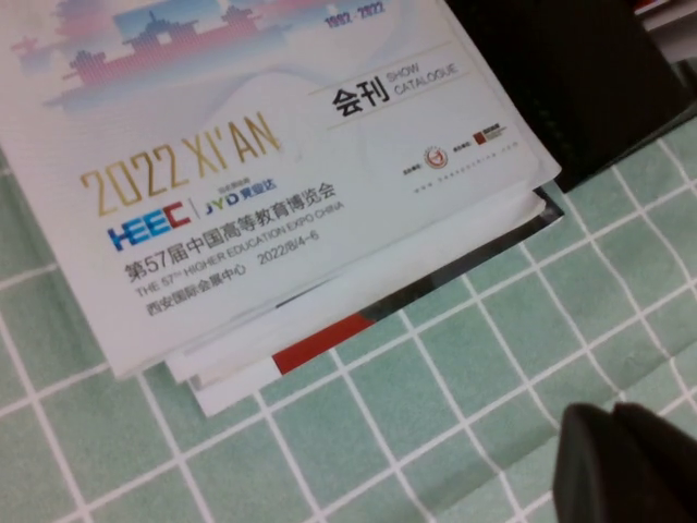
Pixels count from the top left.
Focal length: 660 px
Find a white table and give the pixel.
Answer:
no white table in view
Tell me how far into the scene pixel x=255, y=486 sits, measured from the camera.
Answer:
27.1 centimeters
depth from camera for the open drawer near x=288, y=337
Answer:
not in this picture
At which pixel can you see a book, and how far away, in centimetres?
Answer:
x=249, y=163, 27.9 centimeters
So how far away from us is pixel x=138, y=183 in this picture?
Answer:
26.4 centimeters
